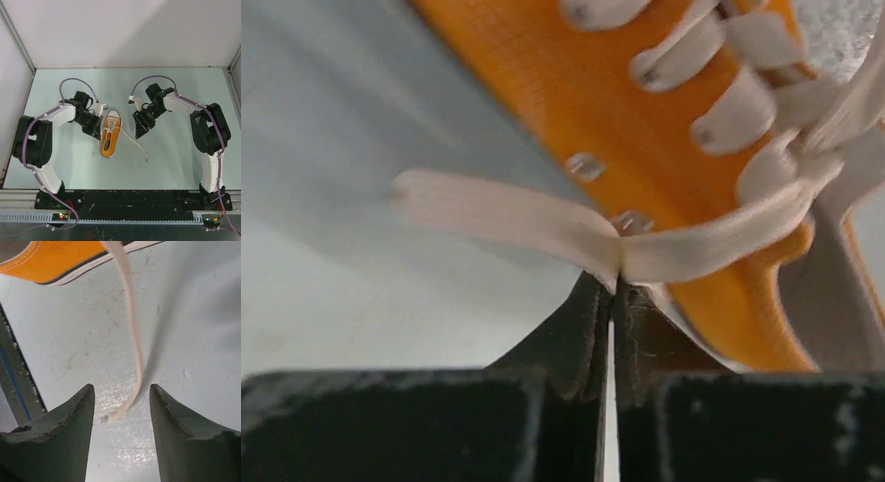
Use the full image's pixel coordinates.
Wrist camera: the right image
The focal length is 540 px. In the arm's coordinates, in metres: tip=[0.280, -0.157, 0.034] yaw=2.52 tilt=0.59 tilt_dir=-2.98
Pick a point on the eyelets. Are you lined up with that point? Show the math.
Eyelets: pixel (585, 166)
Going straight down, the gripper lands at: (576, 227)
Gap right in the picture: about -0.010 m
Gap up in the picture: about 0.037 m
Picture right, in the arm's axes = (cos(yaw), sin(yaw)) = (cos(2.52), sin(2.52)) = (-0.813, 0.582)
Picture up, in the arm's axes = (-sin(yaw), cos(yaw)) = (-0.582, -0.813)
Move = gap right * picture right + gap up * picture up = -0.010 * (-0.813, 0.582) + 0.037 * (-0.582, -0.813) = (-0.013, -0.036) m
Target = tip + move = (0.280, -0.157) + (-0.013, -0.036) = (0.267, -0.193) m
Length of the move = sqrt((-0.013)^2 + (-0.036)^2) = 0.038 m
Lined up (within 0.02 m)? 0.038 >= 0.02, so no
